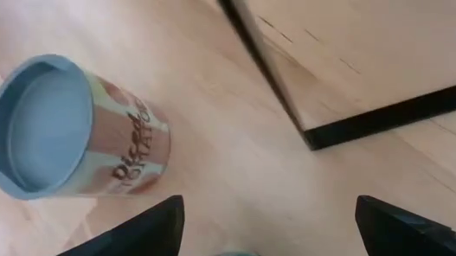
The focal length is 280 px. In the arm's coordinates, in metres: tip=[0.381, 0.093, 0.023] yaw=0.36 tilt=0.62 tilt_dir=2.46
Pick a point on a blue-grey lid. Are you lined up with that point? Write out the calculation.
Blue-grey lid: pixel (39, 119)
Where the gripper would land if lowered vertically: (292, 205)
Offset right in the image ≈ -0.105 m
Offset up in the image ≈ 0.039 m
Image right, in the arm's axes = (cos(yaw), sin(yaw)) = (cos(0.36), sin(0.36)) = (0.936, 0.352)
Image up, in the arm's axes = (-sin(yaw), cos(yaw)) = (-0.352, 0.936)
Move = offset right · image right + offset up · image up = -0.105 · (0.936, 0.352) + 0.039 · (-0.352, 0.936) = (-0.112, 0.000) m
New position = tip + move = (0.381, 0.093) + (-0.112, 0.000) = (0.269, 0.093) m
Length of the move = √((-0.112)² + 0.000²) = 0.112 m
Lined up (within 0.02 m)? 0.112 ≥ 0.02, so no
